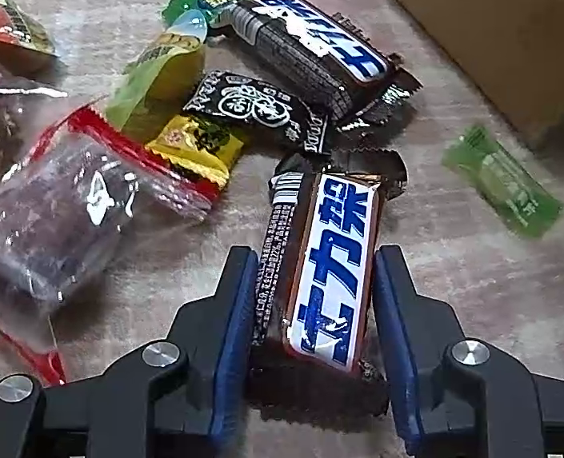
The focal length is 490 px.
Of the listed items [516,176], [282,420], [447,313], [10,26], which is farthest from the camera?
[516,176]

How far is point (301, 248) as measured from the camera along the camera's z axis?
12.1 centimetres

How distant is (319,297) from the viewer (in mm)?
111

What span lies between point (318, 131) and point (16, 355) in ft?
0.373

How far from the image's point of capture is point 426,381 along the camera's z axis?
3.12 inches

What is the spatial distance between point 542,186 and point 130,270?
0.493 ft

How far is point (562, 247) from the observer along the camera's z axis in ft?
0.518

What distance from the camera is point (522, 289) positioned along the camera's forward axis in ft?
0.484

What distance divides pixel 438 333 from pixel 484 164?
100mm

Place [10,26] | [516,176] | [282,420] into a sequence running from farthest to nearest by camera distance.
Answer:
[516,176], [10,26], [282,420]

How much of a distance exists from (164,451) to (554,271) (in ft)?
0.455

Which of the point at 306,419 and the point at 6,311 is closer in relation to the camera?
the point at 6,311

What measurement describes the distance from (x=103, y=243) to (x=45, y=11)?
131mm

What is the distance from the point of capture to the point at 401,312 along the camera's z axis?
9.7 centimetres

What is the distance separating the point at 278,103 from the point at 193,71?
0.030 m

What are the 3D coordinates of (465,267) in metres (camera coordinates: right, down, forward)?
(0.058, 0.014, 0.149)

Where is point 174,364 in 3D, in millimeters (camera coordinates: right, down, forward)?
(-19, 24, 83)

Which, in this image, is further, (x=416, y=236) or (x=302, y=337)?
(x=416, y=236)

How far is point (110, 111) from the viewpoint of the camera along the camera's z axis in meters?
0.151

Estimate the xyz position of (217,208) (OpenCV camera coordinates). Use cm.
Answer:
(-2.0, -0.6, 14.8)

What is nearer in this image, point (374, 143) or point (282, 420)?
point (282, 420)

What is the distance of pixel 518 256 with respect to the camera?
0.154 m

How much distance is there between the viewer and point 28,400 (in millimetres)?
72
